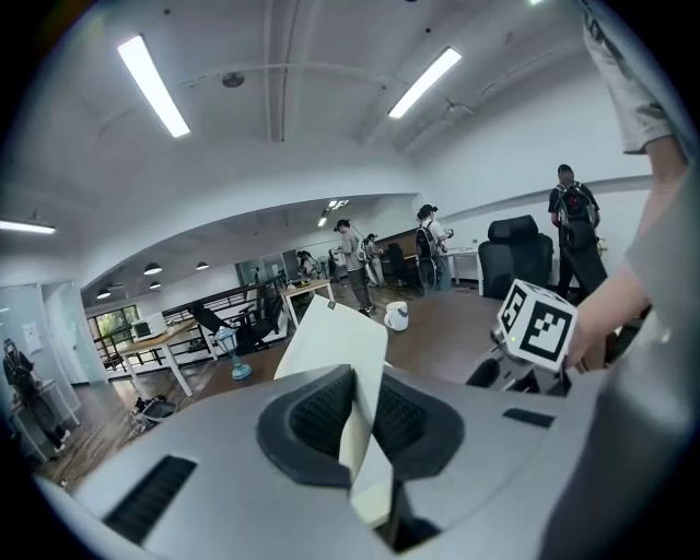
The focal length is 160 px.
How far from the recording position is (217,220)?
2.041 meters

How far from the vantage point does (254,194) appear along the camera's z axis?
220.8cm

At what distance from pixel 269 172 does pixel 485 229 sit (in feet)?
12.351

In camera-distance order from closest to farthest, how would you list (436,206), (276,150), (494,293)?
(494,293), (276,150), (436,206)

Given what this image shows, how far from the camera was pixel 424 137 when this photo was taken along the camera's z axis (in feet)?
8.347

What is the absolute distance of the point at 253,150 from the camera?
210.0cm

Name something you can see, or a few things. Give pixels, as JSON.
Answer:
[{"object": "lid", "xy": [334, 351]}]

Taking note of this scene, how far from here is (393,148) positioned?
2990mm

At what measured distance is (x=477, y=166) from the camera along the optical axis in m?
2.002

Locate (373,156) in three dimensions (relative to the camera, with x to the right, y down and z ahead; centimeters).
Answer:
(42.0, -252.4, 284.7)

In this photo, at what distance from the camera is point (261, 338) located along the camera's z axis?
182.9 cm

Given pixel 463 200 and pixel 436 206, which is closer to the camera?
pixel 463 200

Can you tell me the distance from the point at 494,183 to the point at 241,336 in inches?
161.68

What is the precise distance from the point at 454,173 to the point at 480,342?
336.9cm

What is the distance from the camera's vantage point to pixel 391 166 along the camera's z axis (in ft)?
9.785

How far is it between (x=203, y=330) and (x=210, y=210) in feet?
6.116

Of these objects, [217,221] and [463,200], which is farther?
[463,200]

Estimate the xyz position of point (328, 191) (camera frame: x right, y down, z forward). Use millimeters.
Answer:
(-409, -1538, 2594)
